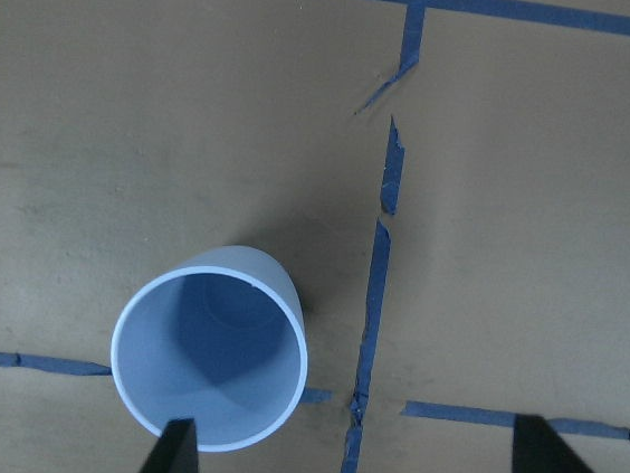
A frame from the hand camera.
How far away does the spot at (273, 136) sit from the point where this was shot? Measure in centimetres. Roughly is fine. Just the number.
29
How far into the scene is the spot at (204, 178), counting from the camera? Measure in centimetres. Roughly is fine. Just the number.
29
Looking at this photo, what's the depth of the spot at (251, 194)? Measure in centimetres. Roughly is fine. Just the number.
29
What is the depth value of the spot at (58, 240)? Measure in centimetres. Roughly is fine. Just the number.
30
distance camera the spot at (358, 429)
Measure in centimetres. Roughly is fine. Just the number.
32
